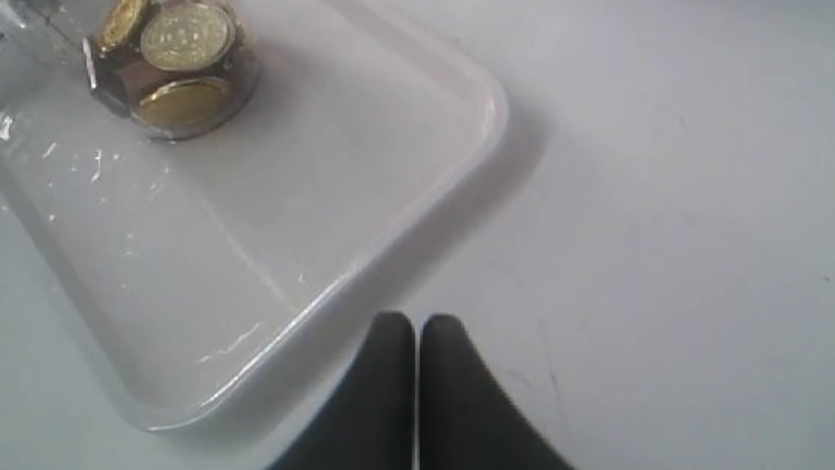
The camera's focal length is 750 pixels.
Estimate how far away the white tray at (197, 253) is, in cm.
31.2
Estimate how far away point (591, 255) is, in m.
0.255
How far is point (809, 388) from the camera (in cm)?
21.8
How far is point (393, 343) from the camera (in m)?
0.105
